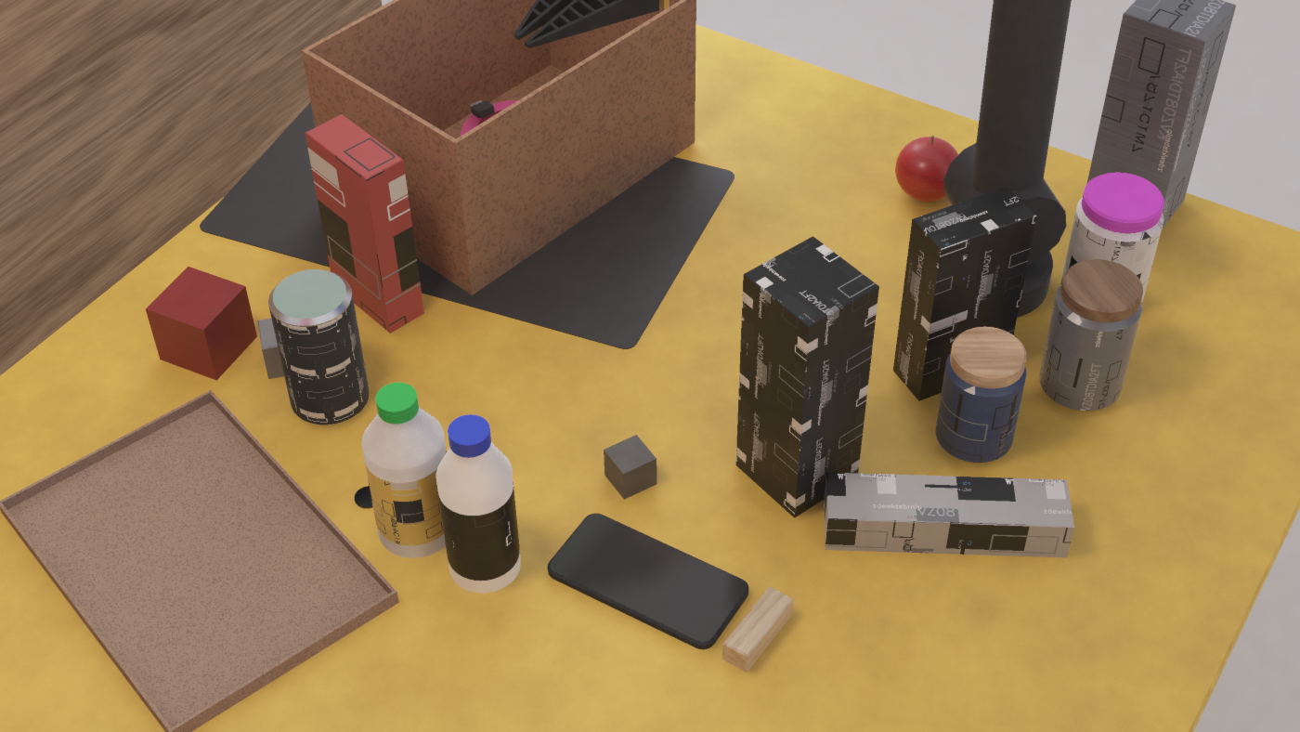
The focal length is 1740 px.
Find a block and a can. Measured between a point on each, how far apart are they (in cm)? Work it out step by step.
Block: pixel (630, 466), depth ≈ 137.3 cm
Can: pixel (319, 346), depth ≈ 138.1 cm
Difference in the image plane ≈ 26.4 cm
Depth difference = 138.1 - 137.3 = 0.8 cm
Straight-line distance = √(difference in the image plane² + depth difference²) = √(26.4² + 0.8²) = 26.4 cm
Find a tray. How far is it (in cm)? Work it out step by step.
Position in the image: (196, 561)
Opposite edges: (91, 632), (294, 481)
Apparent size = √((294 - 91)² + (632 - 481)²) = 253 px
Actual size ≈ 19.6 cm
Distance = focal length × actual size / apparent size = 1740 × 19.6 / 253 = 134.8 cm
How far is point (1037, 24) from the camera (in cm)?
133.6
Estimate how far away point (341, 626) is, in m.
1.286
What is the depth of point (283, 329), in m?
1.374
